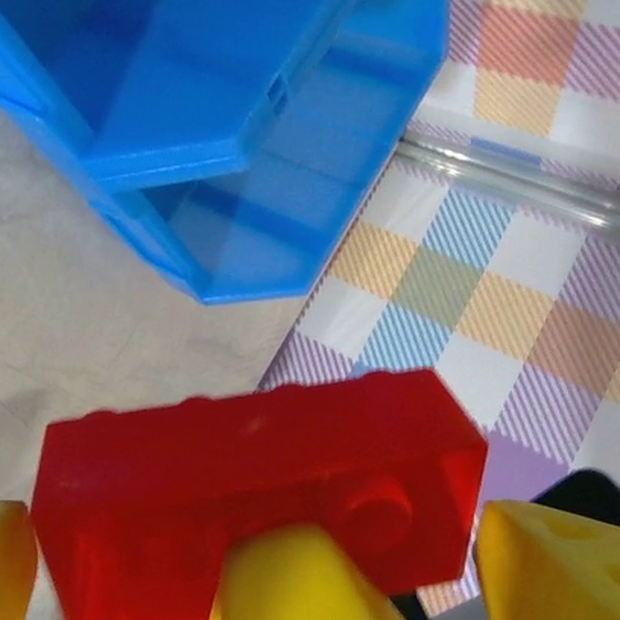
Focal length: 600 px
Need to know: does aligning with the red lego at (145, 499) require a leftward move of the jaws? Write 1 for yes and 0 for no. 1
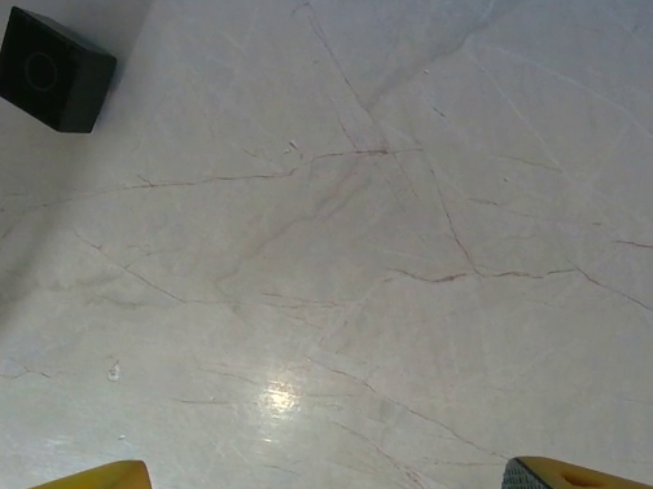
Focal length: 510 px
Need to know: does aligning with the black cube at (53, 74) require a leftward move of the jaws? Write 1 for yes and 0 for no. 1
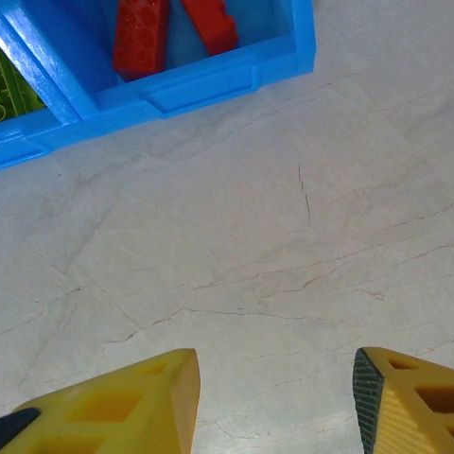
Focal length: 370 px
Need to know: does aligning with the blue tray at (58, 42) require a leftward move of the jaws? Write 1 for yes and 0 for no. 1
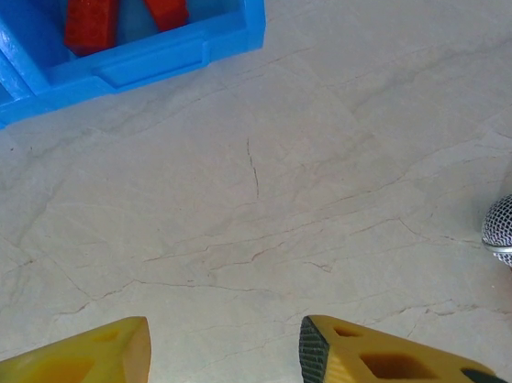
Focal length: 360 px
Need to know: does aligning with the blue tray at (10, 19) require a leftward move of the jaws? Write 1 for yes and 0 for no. 1
